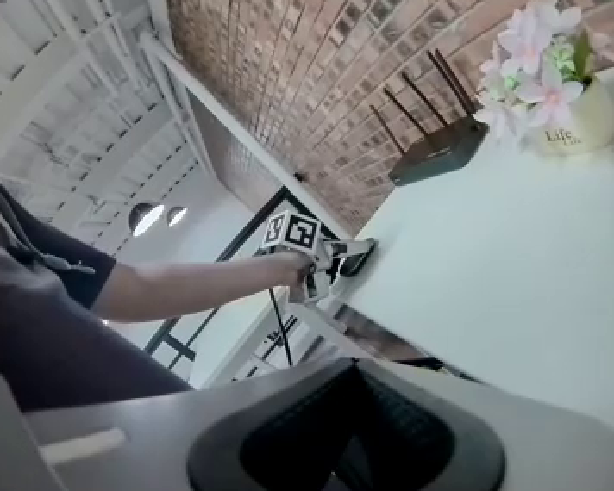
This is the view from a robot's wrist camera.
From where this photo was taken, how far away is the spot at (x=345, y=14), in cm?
60
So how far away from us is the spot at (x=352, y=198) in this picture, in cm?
170
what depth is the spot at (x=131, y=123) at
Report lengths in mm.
2960
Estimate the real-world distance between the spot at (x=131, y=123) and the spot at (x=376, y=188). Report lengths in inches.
133
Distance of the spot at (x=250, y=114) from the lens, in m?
1.77
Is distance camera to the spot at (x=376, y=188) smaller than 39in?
no
